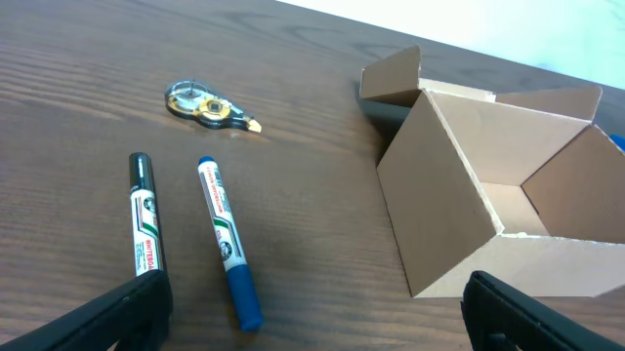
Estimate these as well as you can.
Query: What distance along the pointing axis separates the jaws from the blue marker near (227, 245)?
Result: 10.2cm
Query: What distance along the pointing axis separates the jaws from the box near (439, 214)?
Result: 11.3cm
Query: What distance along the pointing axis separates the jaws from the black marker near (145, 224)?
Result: 10.2cm
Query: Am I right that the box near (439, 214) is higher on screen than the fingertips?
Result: Yes
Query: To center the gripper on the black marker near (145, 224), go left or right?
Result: Left
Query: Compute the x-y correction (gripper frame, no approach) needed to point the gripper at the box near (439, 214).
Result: 8.6cm right / 4.8cm down
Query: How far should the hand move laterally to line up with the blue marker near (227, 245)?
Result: 5.9cm left
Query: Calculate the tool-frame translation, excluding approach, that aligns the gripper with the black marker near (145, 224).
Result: 11.2cm left / 4.8cm down
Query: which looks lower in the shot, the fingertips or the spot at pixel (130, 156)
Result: The fingertips
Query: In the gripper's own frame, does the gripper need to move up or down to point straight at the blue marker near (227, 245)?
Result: Down
